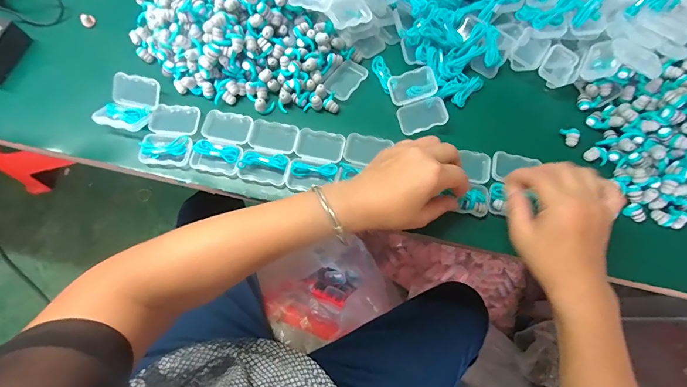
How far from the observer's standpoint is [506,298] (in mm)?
998

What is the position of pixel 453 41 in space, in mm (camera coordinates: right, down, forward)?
(137, -189, 425)

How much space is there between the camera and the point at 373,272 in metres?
0.892

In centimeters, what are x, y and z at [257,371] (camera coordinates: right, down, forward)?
(-9.7, 20.0, 38.5)

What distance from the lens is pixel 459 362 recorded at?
51.6 cm

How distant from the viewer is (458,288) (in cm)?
60.2

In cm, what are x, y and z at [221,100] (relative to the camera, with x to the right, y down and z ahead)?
(-15.0, -11.4, 42.0)

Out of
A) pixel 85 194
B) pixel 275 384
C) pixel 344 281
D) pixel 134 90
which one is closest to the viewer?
pixel 275 384

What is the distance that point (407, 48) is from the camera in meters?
0.440

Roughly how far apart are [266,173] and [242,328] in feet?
0.826

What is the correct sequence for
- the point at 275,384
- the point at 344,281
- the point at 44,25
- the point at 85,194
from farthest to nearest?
1. the point at 85,194
2. the point at 344,281
3. the point at 44,25
4. the point at 275,384

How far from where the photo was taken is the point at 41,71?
0.440 meters

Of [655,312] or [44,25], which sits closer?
[44,25]

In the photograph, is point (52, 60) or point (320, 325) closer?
point (52, 60)

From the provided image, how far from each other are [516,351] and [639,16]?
887 mm

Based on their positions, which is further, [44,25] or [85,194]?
[85,194]

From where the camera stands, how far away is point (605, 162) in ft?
1.334

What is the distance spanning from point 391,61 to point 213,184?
298 millimetres

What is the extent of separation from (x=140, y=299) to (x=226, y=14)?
0.305m

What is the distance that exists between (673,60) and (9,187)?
65.19 inches

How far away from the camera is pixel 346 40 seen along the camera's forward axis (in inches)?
17.14

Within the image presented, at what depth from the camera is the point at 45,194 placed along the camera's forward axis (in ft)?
3.712

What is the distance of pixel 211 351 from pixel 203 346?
0.015 m
